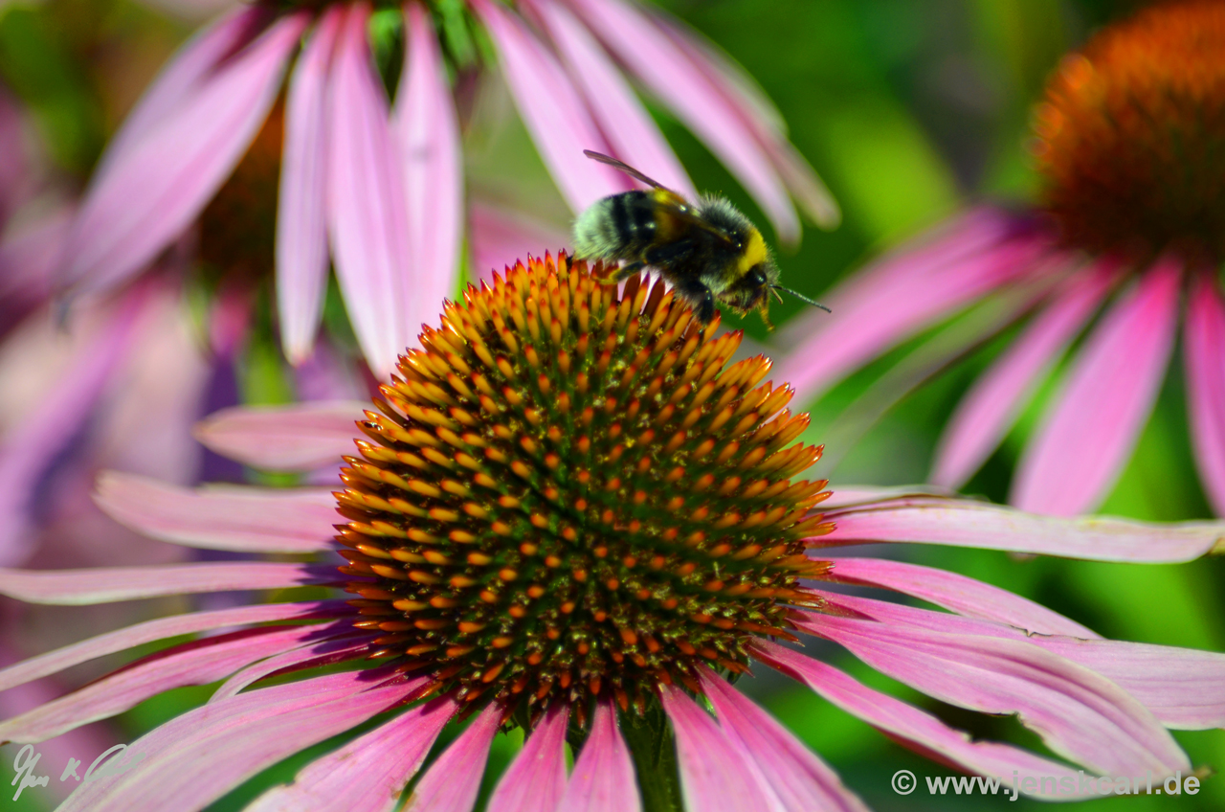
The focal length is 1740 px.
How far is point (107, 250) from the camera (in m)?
0.144
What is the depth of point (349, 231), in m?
0.141
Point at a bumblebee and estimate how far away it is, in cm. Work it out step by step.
Pixel: (682, 245)
Edges: (590, 206), (827, 309)
Apparent size = sqrt((827 - 590)**2 + (309 - 206)**2) = 258 px
Real size ~ 2.1 cm
Distance = focal length * real size / apparent size = 1740 * 2.1 / 258 = 14.2 cm
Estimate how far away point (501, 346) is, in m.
0.131
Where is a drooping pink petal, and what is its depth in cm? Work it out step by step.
Pixel: (1013, 689)
Edges: (792, 616), (1186, 759)
Apparent size = sqrt((1186 - 792)**2 + (759 - 616)**2) = 419 px
Real size ~ 2.7 cm
Distance = focal length * real size / apparent size = 1740 * 2.7 / 419 = 11.2 cm
